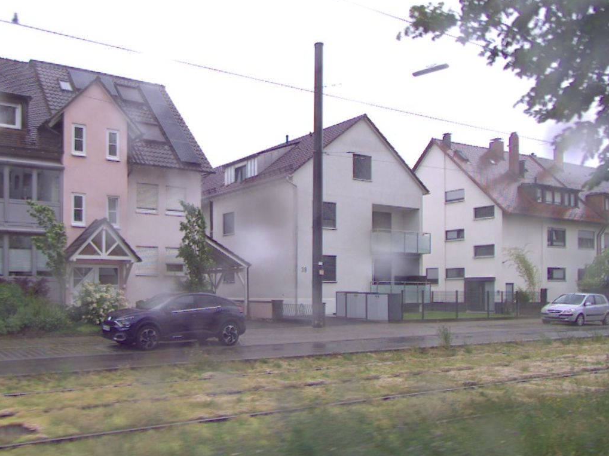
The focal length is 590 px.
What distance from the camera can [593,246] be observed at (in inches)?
1930

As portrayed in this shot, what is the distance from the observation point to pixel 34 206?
18547mm

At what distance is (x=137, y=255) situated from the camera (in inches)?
913

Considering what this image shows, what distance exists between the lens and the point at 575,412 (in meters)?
6.80

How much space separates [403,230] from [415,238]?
3.32ft

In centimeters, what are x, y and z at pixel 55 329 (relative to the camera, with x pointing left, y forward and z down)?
(804, 1786, 313)

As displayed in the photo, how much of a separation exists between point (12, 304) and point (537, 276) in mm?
36714

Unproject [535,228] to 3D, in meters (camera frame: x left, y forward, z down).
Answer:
(-15.72, 44.56, 0.22)

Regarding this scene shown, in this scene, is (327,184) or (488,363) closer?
(488,363)

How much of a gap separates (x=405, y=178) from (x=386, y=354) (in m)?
24.5

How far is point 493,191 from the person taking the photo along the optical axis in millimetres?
43049

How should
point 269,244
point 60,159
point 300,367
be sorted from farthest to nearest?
point 269,244 → point 60,159 → point 300,367

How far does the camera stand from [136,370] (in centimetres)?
1002

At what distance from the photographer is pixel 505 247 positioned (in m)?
42.3

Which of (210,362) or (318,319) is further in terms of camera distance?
(318,319)

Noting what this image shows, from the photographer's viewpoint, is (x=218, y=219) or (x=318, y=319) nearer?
(x=318, y=319)

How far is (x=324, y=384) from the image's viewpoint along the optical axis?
360 inches

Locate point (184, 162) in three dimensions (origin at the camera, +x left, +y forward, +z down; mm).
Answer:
(5449, 26351, -2884)

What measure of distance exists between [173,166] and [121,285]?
5.95m

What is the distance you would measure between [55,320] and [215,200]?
19.7m

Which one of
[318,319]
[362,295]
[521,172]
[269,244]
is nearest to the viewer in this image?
[318,319]

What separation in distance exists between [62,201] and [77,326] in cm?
614

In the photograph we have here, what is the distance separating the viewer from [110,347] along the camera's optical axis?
14.6 m
